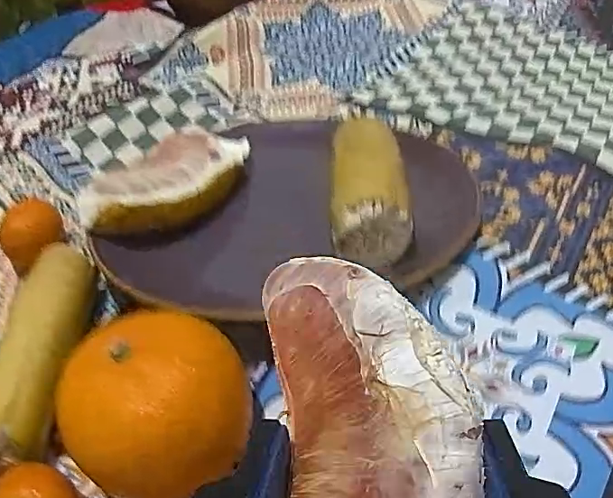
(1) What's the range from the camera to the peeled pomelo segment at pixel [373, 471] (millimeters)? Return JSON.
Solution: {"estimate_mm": 99}
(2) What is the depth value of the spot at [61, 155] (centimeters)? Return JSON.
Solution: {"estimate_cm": 33.2}
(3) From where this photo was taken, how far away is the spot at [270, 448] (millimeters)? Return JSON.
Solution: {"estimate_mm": 101}
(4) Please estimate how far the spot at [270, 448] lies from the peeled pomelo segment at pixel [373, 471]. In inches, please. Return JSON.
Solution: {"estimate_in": 0.8}
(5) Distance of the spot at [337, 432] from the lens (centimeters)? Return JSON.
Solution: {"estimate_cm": 10.8}
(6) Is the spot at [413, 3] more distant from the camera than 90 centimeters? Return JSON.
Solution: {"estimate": false}
